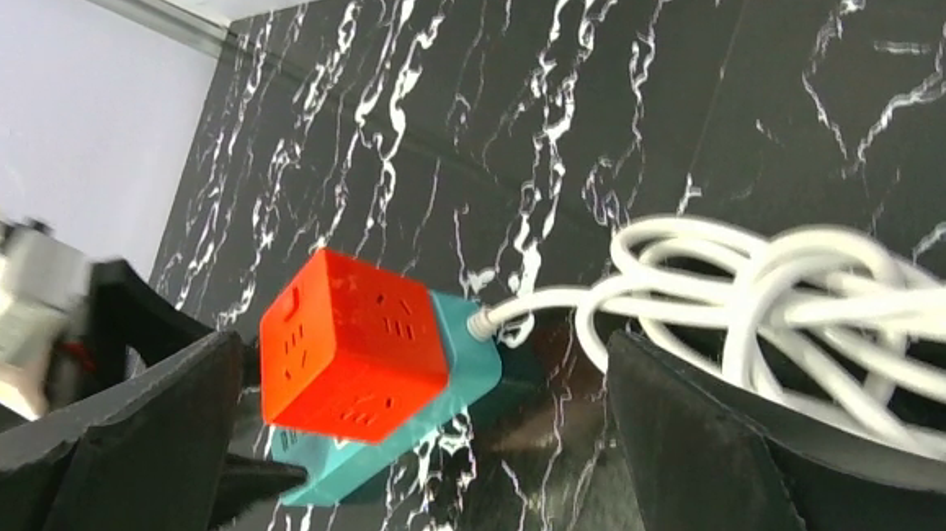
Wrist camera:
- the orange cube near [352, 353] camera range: 24.9 centimetres
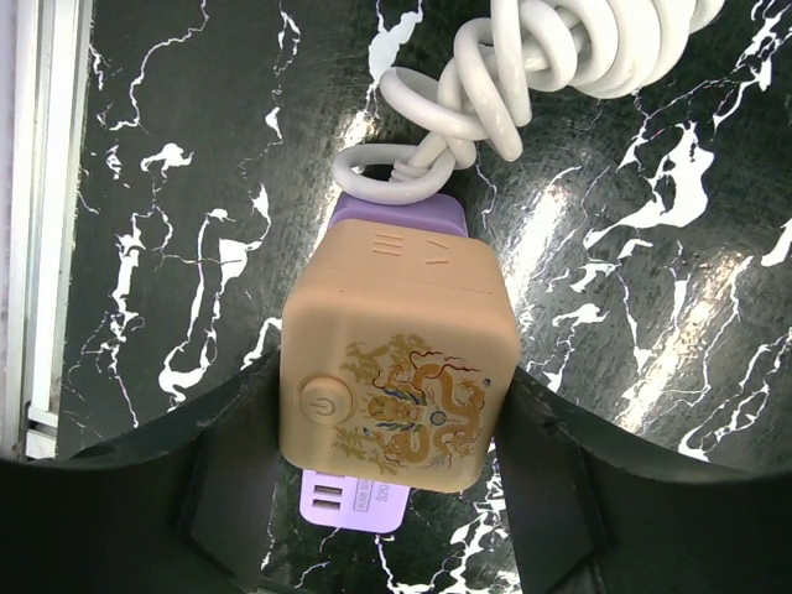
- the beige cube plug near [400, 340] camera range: 11.0 centimetres
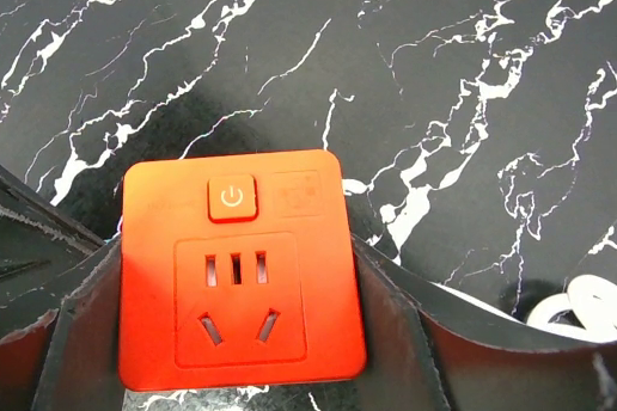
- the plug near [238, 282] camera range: 11.8 centimetres
